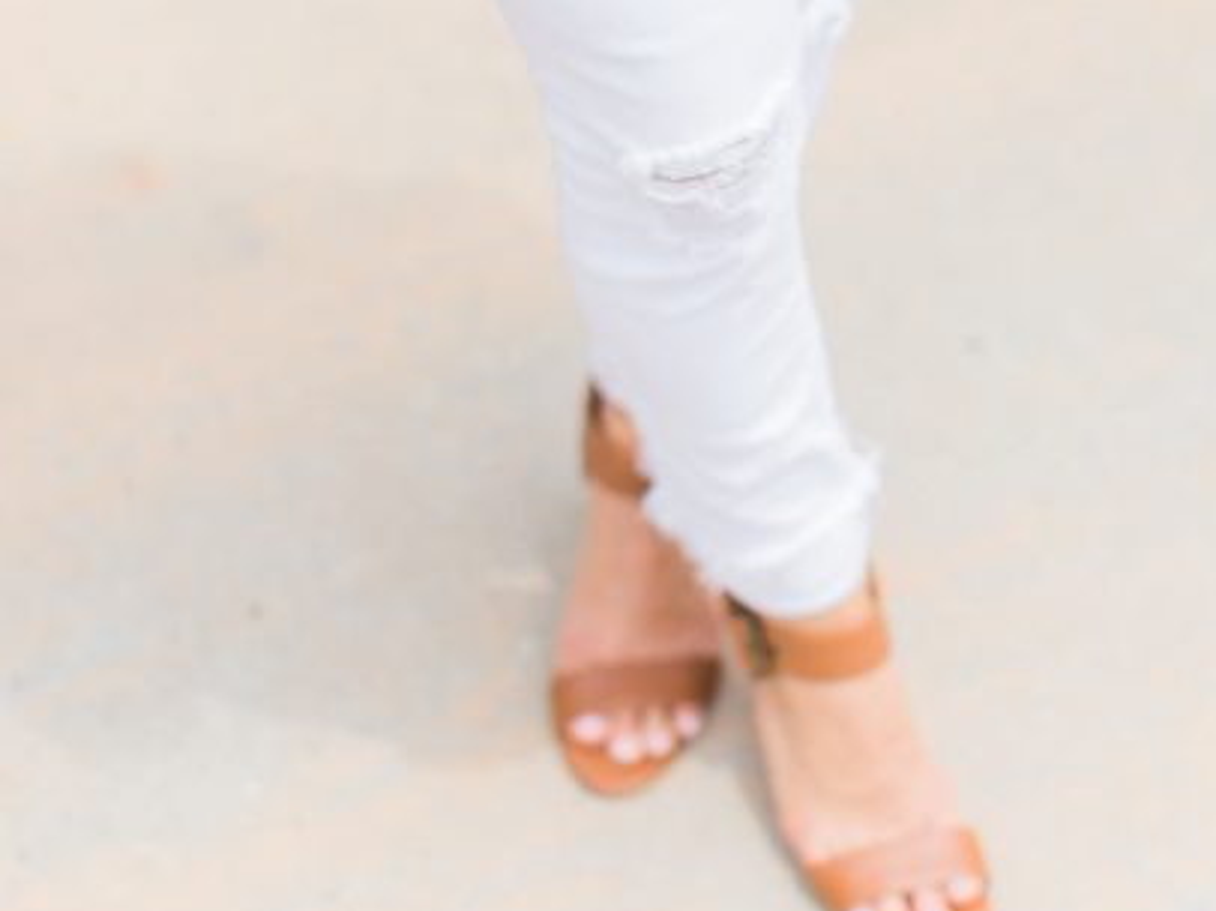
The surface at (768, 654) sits 7 feet from the camera.
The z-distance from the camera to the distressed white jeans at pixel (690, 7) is 6 feet.
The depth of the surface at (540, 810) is 7 feet.
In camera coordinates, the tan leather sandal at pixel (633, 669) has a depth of 8 feet.
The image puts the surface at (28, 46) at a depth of 9 feet.
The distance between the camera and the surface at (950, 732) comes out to 8 feet.
